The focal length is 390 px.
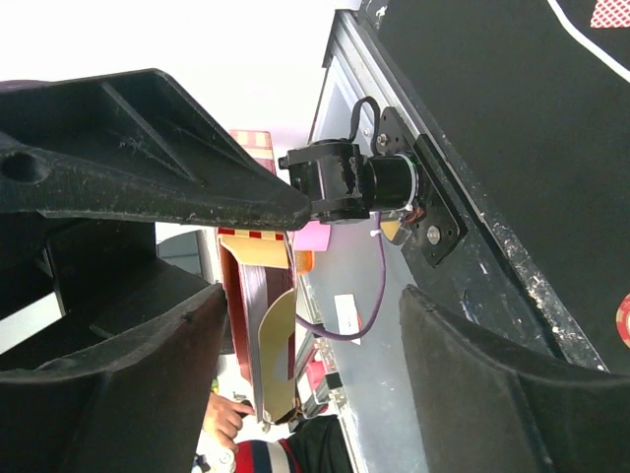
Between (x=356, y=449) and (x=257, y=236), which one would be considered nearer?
(x=257, y=236)

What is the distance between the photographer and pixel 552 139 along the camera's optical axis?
278 millimetres

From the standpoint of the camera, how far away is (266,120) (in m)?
0.719

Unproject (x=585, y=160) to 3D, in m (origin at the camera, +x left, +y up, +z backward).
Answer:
(-0.182, 0.054, -0.257)

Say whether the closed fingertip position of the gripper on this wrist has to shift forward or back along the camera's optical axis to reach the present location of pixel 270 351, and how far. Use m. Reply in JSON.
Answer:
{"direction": "back", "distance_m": 0.029}

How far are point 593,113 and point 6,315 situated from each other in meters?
0.340

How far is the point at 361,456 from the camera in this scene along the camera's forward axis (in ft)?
2.310

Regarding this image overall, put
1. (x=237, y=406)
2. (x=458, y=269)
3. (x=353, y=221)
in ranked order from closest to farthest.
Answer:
(x=458, y=269), (x=353, y=221), (x=237, y=406)

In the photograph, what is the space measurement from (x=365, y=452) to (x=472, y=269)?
1.532 feet

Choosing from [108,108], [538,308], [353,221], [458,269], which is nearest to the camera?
[108,108]

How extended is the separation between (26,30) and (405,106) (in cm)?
48.5

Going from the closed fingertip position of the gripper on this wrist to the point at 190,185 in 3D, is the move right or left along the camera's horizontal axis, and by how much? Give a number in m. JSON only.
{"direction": "left", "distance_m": 0.036}

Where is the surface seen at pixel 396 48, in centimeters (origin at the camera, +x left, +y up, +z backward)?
(-9.6, 22.7, -45.5)

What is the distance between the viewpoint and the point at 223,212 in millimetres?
114

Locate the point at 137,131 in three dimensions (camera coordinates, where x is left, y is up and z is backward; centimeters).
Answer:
(5.8, 3.6, -12.5)

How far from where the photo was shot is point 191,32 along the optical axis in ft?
1.780

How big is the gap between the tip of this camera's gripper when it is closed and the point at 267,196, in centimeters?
4.6

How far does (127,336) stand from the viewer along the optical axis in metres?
0.092

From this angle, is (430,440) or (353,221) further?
(353,221)

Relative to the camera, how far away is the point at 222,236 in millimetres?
118

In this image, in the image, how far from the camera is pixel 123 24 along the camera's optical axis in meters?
0.510

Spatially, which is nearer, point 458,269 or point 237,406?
point 458,269

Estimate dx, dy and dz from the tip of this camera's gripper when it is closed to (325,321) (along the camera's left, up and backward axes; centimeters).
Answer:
(-2.2, -15.2, -66.7)

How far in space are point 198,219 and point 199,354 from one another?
1.54 inches

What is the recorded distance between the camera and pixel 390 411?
571mm

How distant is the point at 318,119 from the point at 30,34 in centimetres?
44.3

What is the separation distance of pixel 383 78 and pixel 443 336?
18.21 inches
